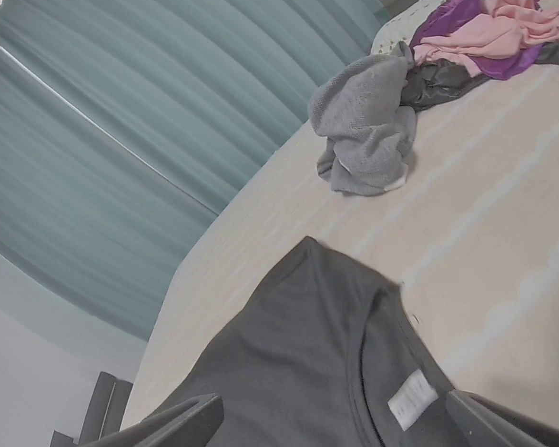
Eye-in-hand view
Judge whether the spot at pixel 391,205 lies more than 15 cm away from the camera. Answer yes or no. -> Yes
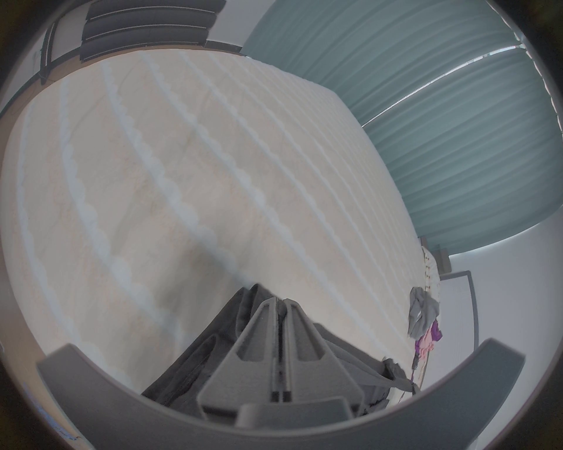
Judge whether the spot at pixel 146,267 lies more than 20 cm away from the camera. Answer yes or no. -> No
